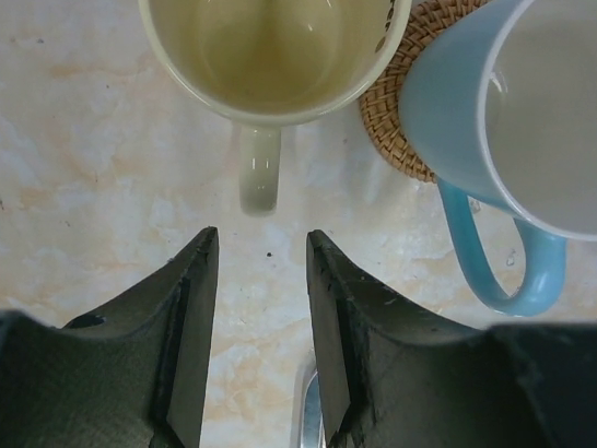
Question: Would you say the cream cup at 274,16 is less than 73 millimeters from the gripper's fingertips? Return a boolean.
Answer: false

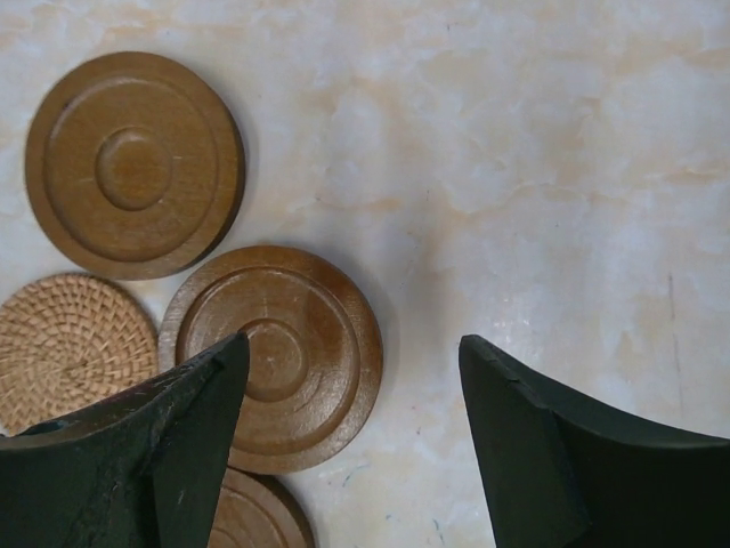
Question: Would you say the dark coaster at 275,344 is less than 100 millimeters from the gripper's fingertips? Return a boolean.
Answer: true

